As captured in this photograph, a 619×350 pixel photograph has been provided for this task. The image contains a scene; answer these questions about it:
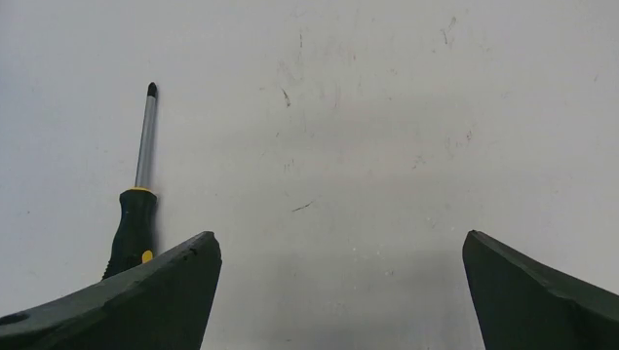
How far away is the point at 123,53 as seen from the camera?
0.938ft

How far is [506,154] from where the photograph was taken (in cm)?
21.2

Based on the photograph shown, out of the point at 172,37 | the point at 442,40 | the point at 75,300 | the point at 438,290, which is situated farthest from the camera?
the point at 172,37

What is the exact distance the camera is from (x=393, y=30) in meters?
0.254

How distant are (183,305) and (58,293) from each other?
149 mm

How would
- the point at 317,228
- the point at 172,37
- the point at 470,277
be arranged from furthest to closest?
the point at 172,37
the point at 317,228
the point at 470,277

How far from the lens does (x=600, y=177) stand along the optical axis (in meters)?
0.198

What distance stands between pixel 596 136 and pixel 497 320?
147 mm

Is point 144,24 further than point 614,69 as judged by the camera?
Yes

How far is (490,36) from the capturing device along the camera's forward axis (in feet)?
0.787

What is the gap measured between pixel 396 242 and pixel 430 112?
0.076 meters

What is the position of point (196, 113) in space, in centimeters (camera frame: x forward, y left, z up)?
(25.7, 6.6, 3.6)

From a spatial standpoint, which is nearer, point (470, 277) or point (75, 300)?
point (75, 300)

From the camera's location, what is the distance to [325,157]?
0.756ft

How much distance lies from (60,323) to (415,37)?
231mm

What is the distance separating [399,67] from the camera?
0.243 meters

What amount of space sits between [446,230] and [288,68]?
13.3cm

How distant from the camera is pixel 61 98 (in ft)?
0.921

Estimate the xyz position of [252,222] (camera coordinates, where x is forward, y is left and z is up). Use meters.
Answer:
(0.224, 0.029, -0.025)

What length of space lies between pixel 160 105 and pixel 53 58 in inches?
3.62

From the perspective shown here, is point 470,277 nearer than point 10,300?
Yes

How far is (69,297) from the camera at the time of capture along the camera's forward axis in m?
0.093

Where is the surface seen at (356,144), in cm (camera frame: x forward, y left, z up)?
(23.0, -2.6, 1.6)
